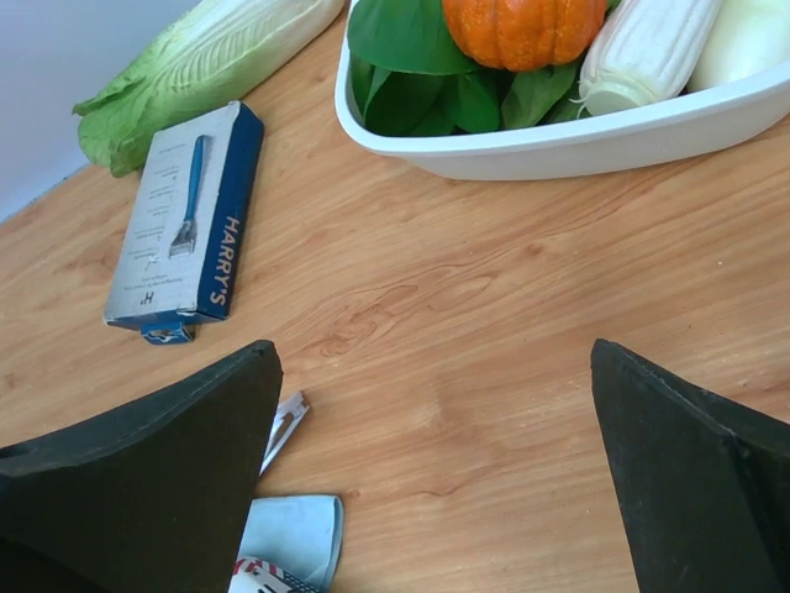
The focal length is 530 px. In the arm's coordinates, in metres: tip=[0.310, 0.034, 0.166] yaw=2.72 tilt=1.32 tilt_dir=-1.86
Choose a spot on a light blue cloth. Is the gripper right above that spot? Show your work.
Light blue cloth: at (293, 525)
Spot straight below the gripper: (561, 435)
Error right in the image ≈ -0.168 m
Error up in the image ≈ -0.044 m
Image right, in the arm's axes = (cos(yaw), sin(yaw)) = (cos(2.72), sin(2.72)) = (-0.912, 0.409)
Image up, in the arm's axes = (-sin(yaw), cos(yaw)) = (-0.409, -0.912)
Move = error right × image right + error up × image up = -0.168 × (-0.912, 0.409) + (-0.044) × (-0.409, -0.912) = (0.171, -0.029) m
New position = tip + move = (0.310, 0.034) + (0.171, -0.029) = (0.481, 0.005) m
Length of the move = √(0.171² + (-0.029)²) = 0.173 m
Lined up (within 0.02 m)? 0.173 ≥ 0.02, so no
